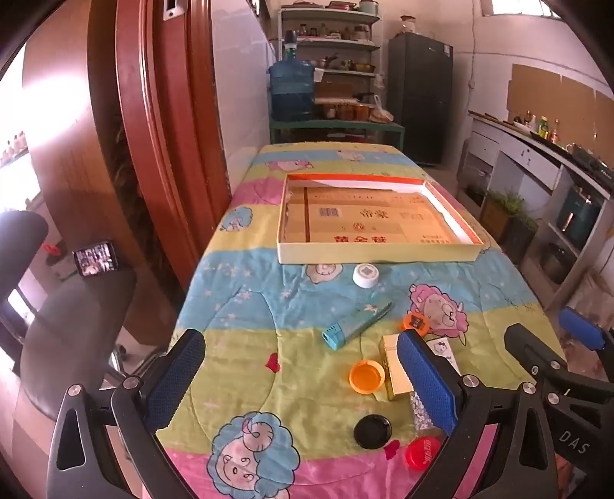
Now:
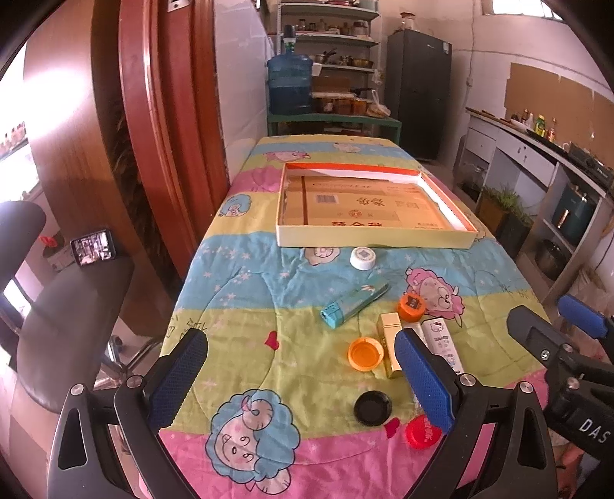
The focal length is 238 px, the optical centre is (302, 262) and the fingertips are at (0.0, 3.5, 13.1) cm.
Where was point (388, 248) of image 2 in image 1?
[392, 263]
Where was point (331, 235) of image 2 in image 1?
[334, 252]
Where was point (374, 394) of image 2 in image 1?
[375, 418]
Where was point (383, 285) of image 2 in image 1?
[387, 303]
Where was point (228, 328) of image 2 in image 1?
[229, 349]
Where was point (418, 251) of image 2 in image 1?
[422, 266]
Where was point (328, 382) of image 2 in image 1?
[329, 405]
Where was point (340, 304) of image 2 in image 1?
[342, 325]
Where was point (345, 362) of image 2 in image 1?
[346, 384]
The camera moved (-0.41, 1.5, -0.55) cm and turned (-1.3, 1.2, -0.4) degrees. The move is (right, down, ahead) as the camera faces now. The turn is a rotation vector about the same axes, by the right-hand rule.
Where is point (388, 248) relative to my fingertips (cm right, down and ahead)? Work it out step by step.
Same point in image 1: (392, 263)
Lens distortion: too large to triangulate
Depth ~ 30.5 cm
Right of the camera ~ 11.6 cm
Down from the camera ~ -2.0 cm
From the fingertips = (right, down, depth) - fingertips = (11.6, -2.0, 30.5) - (0.0, 3.5, 13.1) = (11.6, -5.5, 17.4) cm
Is that point where the fingertips would close? no
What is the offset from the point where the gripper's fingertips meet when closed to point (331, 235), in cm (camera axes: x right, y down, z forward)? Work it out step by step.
Same point in image 1: (334, 252)
Lens distortion: small
With the camera's turn undone = (334, 252) rotated by (1.3, -1.2, 0.4) degrees = (329, 247)
Disparity in y = 247 - 235 = 12 px
Pixels from centre = 247 - 262 = -15 px
Depth = (focal length * move down - pixels from centre * move ahead) / disparity = (238 * 1.5 - (-15) * (-0.55)) / 12 = (357 - 8.25) / 12 = 348.75 / 12 = 29.1 cm
Right of the camera = (x - centre x) * depth / focal length = (331 - 302) * 29.1 / 238 = 3.5 cm
Down from the camera = (y - centre y) * depth / focal length = (235 - 262) * 29.1 / 238 = -3.3 cm
From the fingertips = (right, down, depth) - fingertips = (3.5, -3.3, 29.1) - (0.0, 3.5, 13.1) = (3.5, -6.8, 16.0) cm
Is that point where the fingertips would close? no
